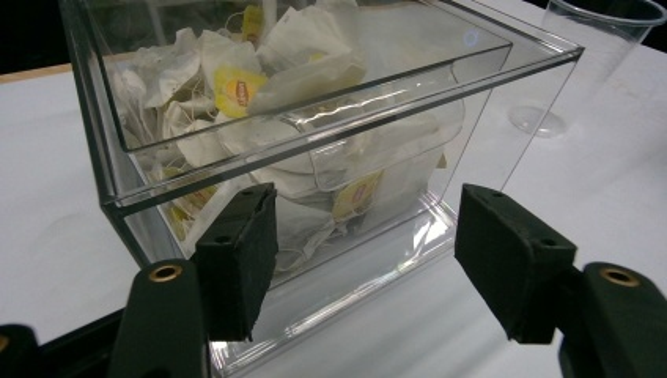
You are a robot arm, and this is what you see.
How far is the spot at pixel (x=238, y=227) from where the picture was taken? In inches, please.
2.9

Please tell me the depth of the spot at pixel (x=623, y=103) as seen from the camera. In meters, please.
0.321

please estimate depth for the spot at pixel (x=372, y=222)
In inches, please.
7.3

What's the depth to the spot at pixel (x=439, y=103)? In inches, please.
3.8

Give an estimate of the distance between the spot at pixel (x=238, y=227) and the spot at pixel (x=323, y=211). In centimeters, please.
7.7

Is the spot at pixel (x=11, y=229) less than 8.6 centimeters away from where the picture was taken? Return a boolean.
False

